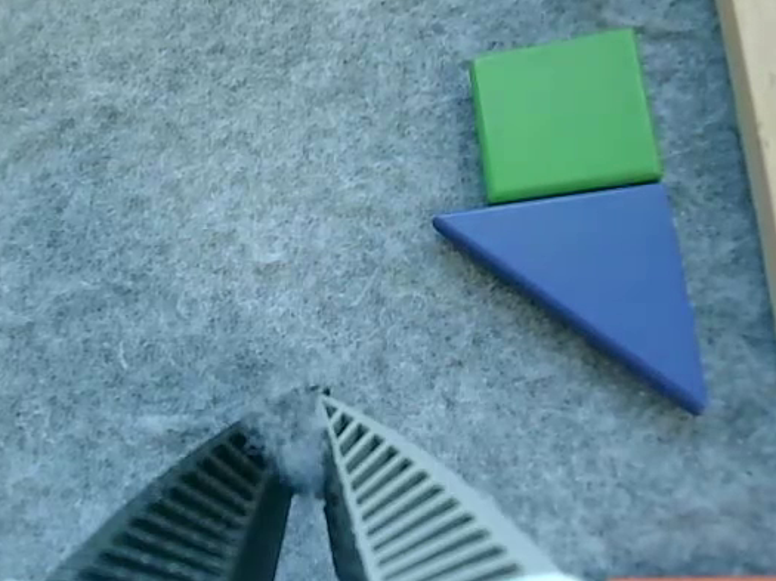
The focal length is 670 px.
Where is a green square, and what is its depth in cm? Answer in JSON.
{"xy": [563, 111], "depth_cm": 14.0}
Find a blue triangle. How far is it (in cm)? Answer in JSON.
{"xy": [596, 255], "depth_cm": 13.3}
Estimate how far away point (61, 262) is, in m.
0.17
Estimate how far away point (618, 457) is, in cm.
13.4
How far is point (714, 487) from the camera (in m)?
0.13
